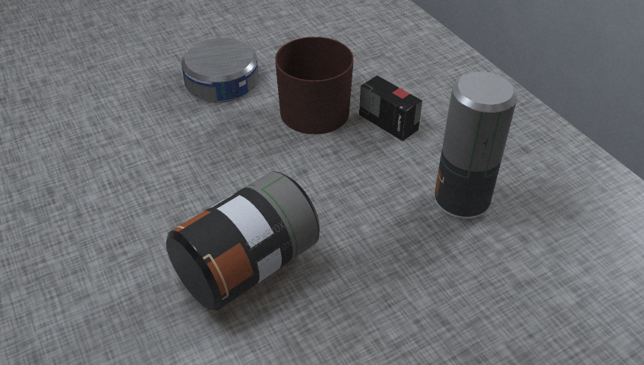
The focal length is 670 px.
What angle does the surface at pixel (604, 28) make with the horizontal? Approximately 90°.
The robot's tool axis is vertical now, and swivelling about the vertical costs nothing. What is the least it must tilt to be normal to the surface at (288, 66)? Approximately 88°.
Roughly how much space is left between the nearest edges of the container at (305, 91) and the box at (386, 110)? Approximately 10 mm.
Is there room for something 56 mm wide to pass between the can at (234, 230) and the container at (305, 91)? Yes.
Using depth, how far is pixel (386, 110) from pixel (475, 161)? Approximately 153 mm.
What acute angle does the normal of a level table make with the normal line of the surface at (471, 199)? Approximately 90°.
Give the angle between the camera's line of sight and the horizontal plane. Approximately 44°.
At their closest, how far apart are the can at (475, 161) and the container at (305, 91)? Approximately 130 mm.
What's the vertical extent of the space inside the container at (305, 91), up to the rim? Approximately 68 mm.
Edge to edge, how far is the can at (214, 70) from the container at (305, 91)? Approximately 40 mm.
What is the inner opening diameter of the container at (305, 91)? Approximately 78 mm.
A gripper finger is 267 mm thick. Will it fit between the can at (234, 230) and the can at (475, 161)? No.
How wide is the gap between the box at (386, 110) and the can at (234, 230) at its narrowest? Approximately 167 mm.
